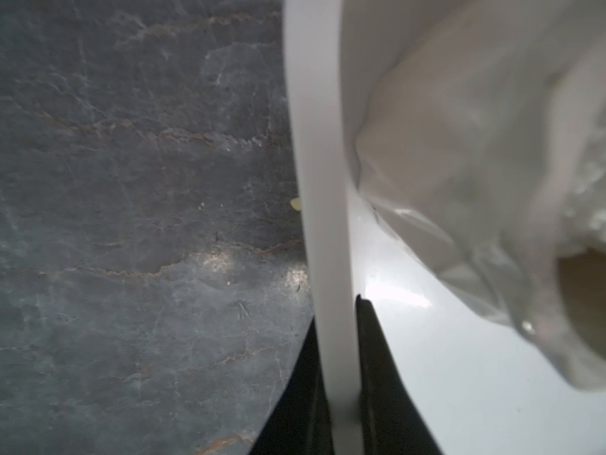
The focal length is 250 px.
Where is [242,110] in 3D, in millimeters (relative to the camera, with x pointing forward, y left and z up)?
(105, 25, 46)

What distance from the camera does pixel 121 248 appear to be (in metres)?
0.108

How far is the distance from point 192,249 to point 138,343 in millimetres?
50

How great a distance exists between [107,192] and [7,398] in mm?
101

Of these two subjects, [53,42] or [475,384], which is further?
[475,384]

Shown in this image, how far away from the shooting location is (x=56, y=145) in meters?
0.095

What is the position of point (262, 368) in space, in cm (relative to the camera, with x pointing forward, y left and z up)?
(13.5, 2.1, -6.9)

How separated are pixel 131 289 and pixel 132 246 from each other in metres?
0.019

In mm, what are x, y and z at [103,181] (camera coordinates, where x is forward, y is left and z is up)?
(101, 81, 18)

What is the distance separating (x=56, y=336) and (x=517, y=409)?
22.2 centimetres

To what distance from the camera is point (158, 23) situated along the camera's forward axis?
0.304 feet

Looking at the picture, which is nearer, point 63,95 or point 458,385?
point 63,95

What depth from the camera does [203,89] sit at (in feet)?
0.329

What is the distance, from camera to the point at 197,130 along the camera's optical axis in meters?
0.103

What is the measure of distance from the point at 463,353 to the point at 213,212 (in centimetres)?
12.8

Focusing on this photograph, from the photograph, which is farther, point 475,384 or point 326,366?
point 475,384

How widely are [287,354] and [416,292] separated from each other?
2.83 inches

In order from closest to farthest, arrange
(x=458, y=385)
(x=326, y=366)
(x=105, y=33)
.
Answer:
(x=326, y=366) < (x=105, y=33) < (x=458, y=385)

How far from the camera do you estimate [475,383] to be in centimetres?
12.3

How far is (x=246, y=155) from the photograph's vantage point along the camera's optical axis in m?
0.109

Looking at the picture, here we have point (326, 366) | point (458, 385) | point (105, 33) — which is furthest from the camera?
point (458, 385)

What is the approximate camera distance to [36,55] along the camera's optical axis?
0.287ft

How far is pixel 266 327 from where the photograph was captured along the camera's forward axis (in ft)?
0.426
